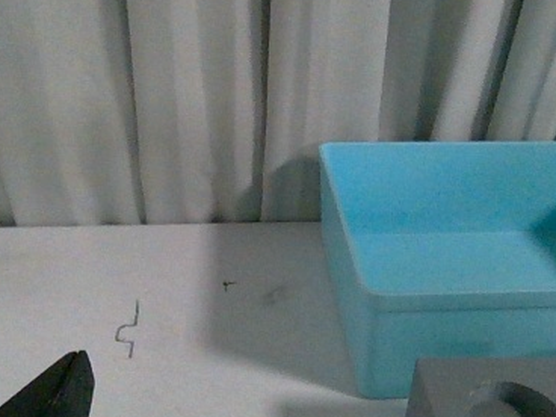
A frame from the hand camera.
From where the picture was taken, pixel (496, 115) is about 59.7 cm away.
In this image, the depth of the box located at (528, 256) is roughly 59.5 cm.
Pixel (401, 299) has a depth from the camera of 36.9 cm.
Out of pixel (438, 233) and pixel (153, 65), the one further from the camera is pixel (438, 233).
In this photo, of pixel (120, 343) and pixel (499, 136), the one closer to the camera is pixel (120, 343).
